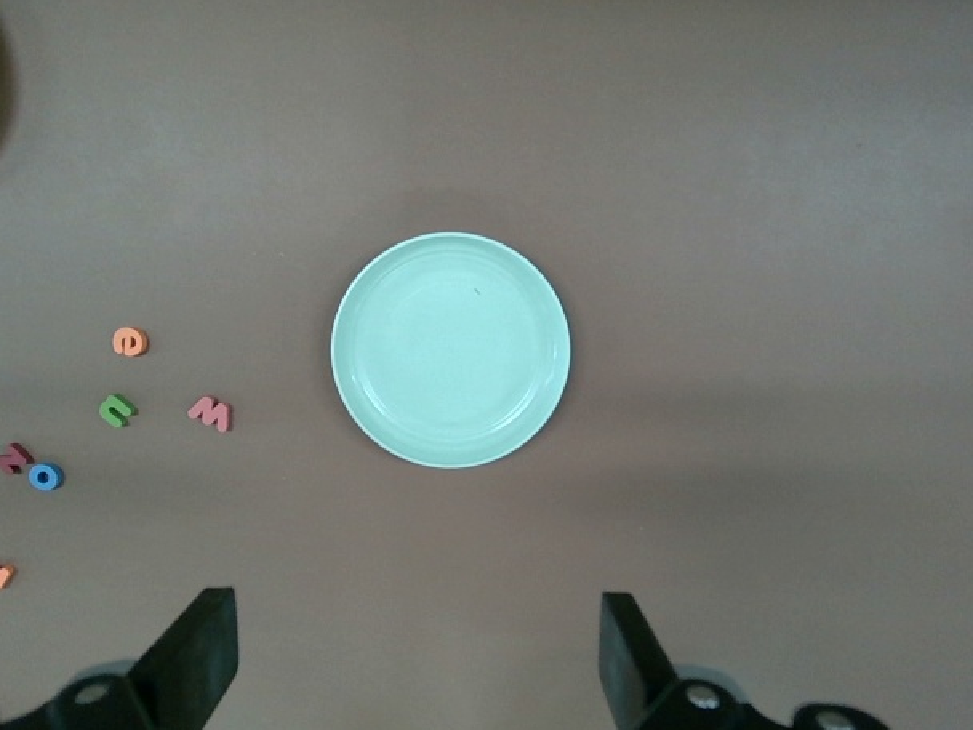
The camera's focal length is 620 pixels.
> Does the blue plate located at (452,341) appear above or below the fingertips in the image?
above
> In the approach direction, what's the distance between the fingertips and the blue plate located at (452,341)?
0.377 metres
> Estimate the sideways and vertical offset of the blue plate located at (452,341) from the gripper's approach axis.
right 0.003 metres and up 0.050 metres
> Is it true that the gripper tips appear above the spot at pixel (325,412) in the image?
no
